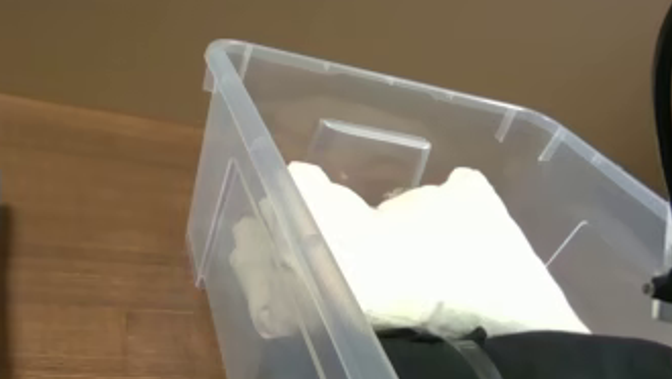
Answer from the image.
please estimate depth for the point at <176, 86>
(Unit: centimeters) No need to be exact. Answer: Approx. 59 cm
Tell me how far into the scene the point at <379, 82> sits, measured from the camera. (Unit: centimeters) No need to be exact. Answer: Approx. 46 cm
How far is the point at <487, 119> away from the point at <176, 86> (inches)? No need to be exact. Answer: Approx. 11 in
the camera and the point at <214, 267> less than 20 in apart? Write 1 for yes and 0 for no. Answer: 1
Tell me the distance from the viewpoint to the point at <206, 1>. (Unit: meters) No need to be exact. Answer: Approx. 0.55 m
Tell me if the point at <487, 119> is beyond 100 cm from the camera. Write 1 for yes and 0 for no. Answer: 0
